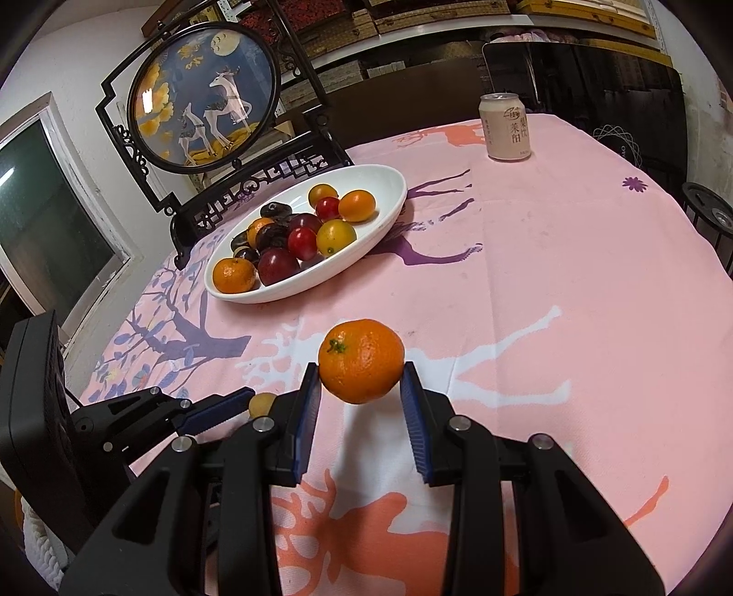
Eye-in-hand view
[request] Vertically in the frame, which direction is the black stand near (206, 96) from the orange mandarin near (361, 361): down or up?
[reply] Up
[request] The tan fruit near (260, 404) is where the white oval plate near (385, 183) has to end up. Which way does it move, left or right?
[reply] Left
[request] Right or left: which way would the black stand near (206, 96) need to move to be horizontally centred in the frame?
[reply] Right
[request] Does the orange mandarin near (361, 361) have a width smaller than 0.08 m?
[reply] Yes
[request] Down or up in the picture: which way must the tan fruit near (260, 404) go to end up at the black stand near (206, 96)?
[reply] Up
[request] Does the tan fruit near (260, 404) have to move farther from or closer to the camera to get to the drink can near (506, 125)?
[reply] Farther
